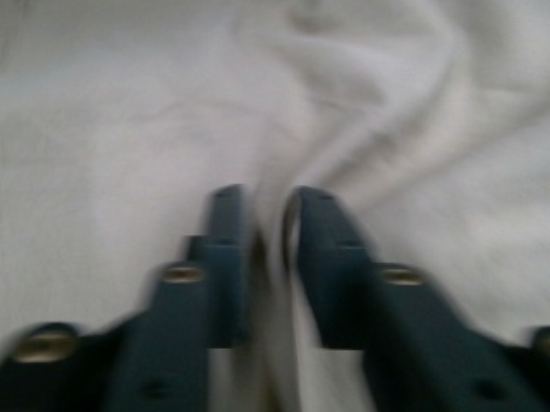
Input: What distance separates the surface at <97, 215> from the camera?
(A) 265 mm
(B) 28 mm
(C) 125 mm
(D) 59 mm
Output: (C) 125 mm
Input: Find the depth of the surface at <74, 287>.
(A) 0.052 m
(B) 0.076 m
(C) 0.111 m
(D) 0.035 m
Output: (C) 0.111 m
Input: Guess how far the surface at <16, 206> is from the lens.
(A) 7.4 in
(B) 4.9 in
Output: (B) 4.9 in
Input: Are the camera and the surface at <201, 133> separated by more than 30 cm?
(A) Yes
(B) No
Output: (B) No
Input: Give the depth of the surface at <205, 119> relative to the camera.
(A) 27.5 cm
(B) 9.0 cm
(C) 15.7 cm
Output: (C) 15.7 cm
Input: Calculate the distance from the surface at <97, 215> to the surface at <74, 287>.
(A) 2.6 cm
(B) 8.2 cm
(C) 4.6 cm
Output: (A) 2.6 cm
